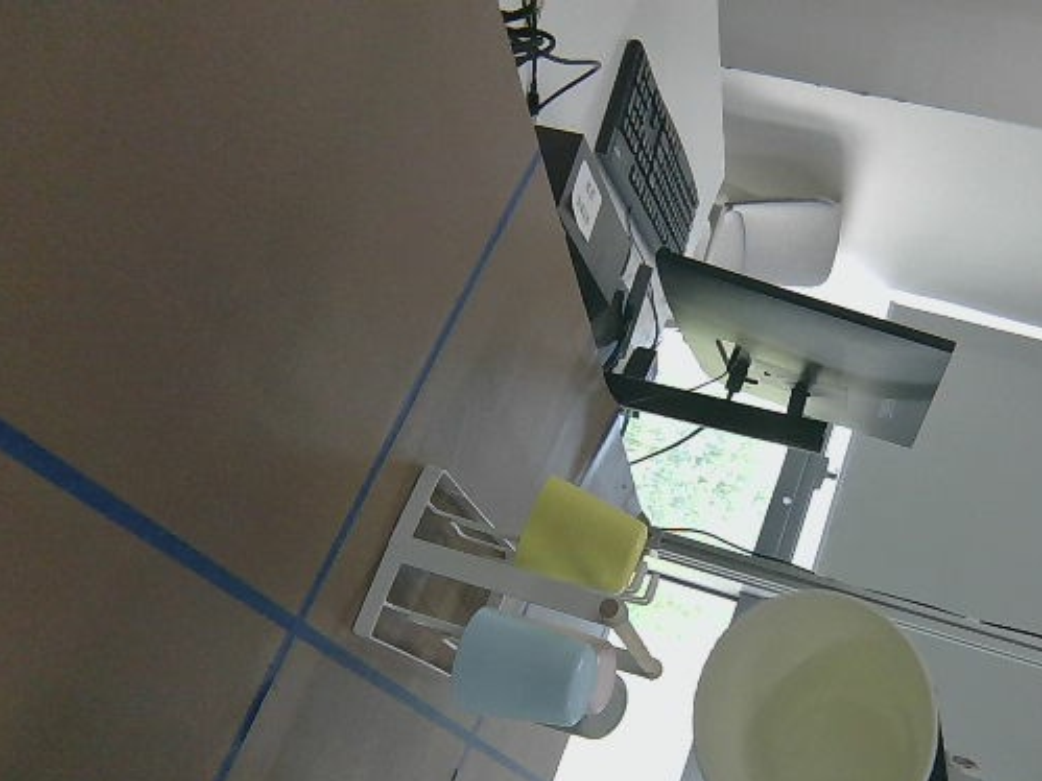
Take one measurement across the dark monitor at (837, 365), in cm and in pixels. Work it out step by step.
True size ≈ 31.6 cm
Opposite edges: (673, 313), (934, 396)
Size in pixels = √((934 - 673)² + (396 - 313)²) = 274 px
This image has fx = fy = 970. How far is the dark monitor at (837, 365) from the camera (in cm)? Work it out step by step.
Distance from the camera = focal length × true size / size in pixels = 970 × 31.6 / 274 = 111.9 cm
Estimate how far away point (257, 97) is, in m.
0.446
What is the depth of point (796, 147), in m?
2.401
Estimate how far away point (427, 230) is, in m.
0.620
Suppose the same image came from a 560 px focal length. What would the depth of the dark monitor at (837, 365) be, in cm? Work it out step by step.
Distance from the camera = focal length × true size / size in pixels = 560 × 31.6 / 274 = 64.6 cm
